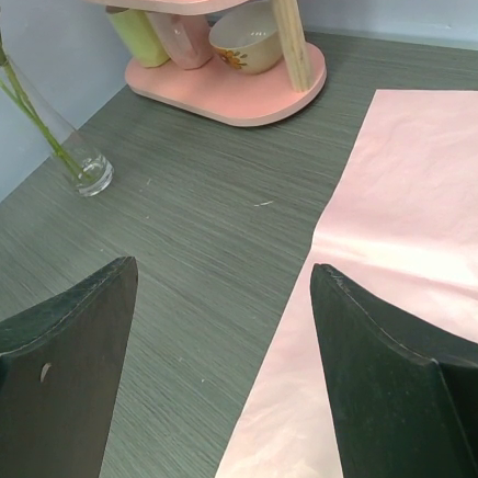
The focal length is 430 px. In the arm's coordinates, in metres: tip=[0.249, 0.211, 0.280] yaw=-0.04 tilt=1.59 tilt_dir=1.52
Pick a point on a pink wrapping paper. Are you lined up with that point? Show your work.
Pink wrapping paper: at (451, 216)
Where the gripper would land if lowered straight down: (336, 450)
Error right in the picture ≈ 0.145 m
Error up in the picture ≈ 0.195 m
Picture right, in the arm's axes = (cos(yaw), sin(yaw)) = (cos(-0.04), sin(-0.04)) = (0.999, -0.040)
Picture up, in the arm's axes = (-sin(yaw), cos(yaw)) = (0.040, 0.999)
Move = error right × picture right + error up × picture up = 0.145 × (0.999, -0.040) + 0.195 × (0.040, 0.999) = (0.153, 0.189) m
Target = tip + move = (0.249, 0.211) + (0.153, 0.189) = (0.402, 0.400) m
Length of the move = √(0.153² + 0.189²) = 0.243 m
Lined up (within 0.02 m)? 0.243 ≥ 0.02, so no
